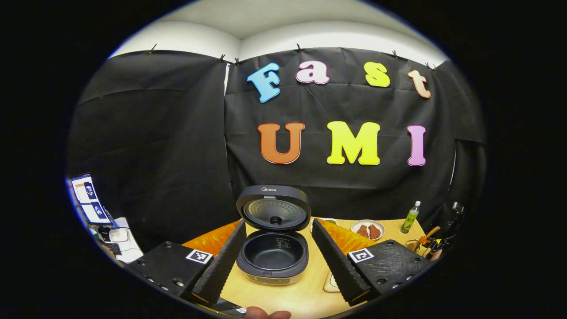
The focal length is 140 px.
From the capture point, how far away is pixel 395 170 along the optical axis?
2.186 feet

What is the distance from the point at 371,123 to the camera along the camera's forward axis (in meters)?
0.715

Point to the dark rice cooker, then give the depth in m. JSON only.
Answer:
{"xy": [273, 259], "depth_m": 0.391}

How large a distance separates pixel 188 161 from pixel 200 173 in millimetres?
122

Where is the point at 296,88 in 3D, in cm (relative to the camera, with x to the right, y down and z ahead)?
(9.0, -54.1, 82.1)

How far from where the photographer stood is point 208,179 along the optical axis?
2.831ft

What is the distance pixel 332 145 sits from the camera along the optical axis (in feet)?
2.694

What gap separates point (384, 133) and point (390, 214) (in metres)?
0.620

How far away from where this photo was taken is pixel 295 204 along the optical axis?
34.8 cm

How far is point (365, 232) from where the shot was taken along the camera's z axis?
526mm

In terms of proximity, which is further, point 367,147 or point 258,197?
point 367,147

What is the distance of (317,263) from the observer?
1.288ft

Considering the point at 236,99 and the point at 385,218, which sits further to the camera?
the point at 236,99

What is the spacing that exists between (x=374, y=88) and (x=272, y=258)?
1130 mm

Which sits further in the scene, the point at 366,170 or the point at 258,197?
the point at 366,170

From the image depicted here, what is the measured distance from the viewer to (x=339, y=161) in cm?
81.7

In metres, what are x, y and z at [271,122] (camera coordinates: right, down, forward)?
(-0.078, -0.297, 0.916)

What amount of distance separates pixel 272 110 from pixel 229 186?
27.69 inches
